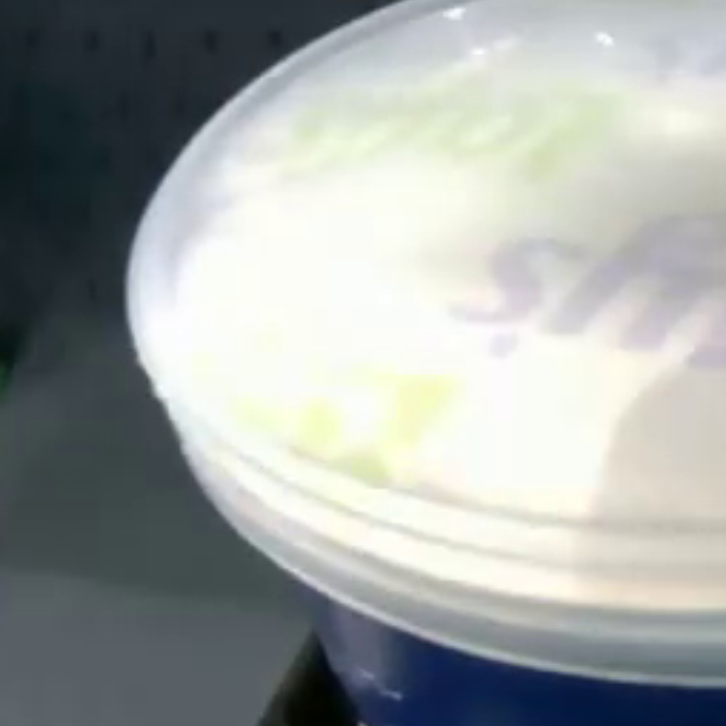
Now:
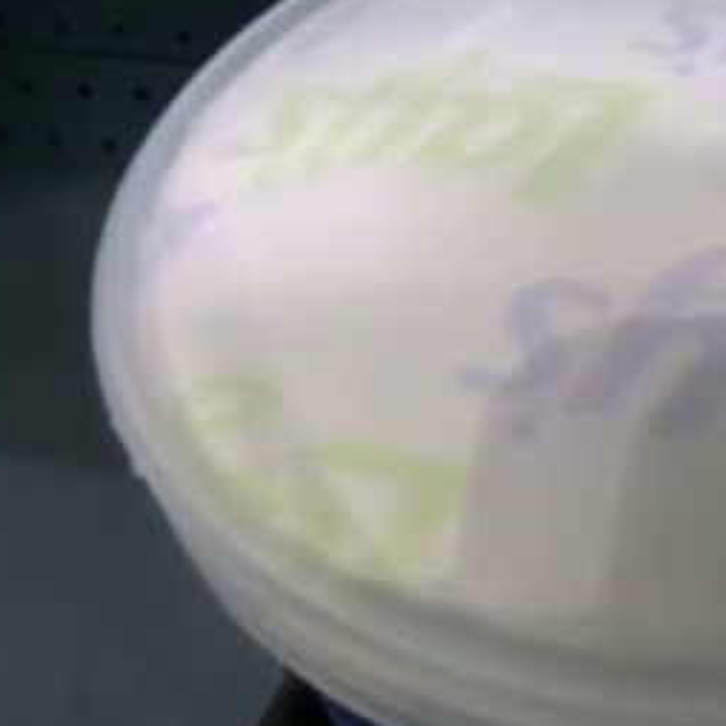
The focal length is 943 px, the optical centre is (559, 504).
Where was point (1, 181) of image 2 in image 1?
[92, 327]
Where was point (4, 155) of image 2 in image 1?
[95, 304]
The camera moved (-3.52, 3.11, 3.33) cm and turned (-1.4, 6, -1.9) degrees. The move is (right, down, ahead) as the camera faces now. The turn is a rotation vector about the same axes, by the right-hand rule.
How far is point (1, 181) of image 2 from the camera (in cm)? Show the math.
In image 1: (92, 327)
Lens distortion: small
With the camera's turn undone = (92, 327) rotated by (1.4, -6, 1.9) degrees = (-34, 273)
Parallax in y = 273 - 181 = 92 px
Pixels from centre = 273 - 504 = -231 px
Depth = (focal length * move down - pixels from centre * move ahead) / parallax = (943 * 3.11 - (-231) * 3.33) / 92 = (2932.73 - (-769.23)) / 92 = 3701.96 / 92 = 40.2 cm
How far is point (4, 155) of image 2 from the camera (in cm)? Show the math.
In image 1: (95, 304)
Lens distortion: too large to triangulate
Depth: about 40.0 cm
